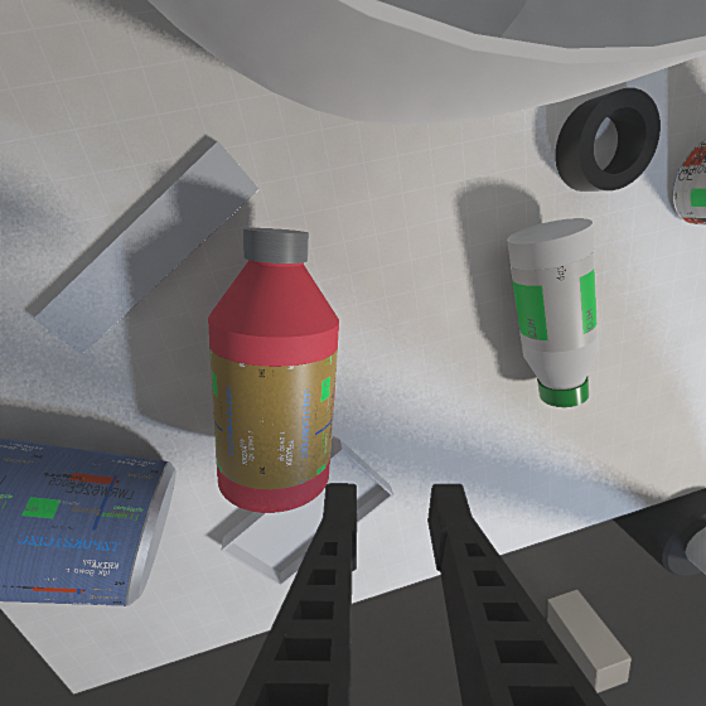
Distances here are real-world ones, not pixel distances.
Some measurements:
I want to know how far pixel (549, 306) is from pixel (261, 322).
15.9 cm
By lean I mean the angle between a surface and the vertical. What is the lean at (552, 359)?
45°
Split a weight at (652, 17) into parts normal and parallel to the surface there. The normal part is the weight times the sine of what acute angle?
8°
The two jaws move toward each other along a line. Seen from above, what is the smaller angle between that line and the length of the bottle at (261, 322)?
85°
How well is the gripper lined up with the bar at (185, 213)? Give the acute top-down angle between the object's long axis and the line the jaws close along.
39°
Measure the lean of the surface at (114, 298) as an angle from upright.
90°
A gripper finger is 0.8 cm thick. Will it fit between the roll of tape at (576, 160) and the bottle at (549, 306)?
yep
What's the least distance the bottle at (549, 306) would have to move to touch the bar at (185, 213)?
14.1 cm
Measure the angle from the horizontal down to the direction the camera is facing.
66°
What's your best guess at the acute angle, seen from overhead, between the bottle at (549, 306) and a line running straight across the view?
72°
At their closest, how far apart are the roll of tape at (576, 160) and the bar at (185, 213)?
17.1 cm
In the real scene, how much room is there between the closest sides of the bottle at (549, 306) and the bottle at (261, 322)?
10.7 cm
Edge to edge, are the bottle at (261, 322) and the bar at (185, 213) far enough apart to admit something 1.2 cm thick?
yep
